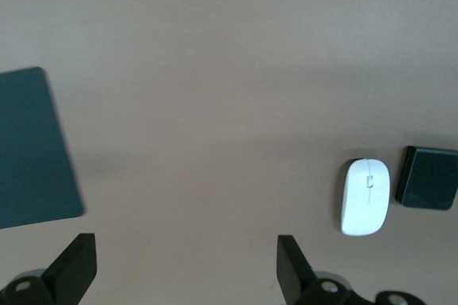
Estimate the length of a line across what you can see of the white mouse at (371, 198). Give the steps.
Actual size ~ 5.8 cm
Edge pixels: (344, 195), (387, 200)
Apparent size = sqrt((387 - 344)**2 + (200 - 195)**2) = 43 px
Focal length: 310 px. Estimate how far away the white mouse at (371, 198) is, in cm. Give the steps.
Depth = focal length * actual size / apparent size = 310 * 5.8 / 43 = 41.8 cm
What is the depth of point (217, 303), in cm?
46.9
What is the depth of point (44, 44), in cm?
37.5
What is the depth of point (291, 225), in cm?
44.0
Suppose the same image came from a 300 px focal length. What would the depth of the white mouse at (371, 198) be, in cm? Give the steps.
Depth = focal length * actual size / apparent size = 300 * 5.8 / 43 = 40.5 cm
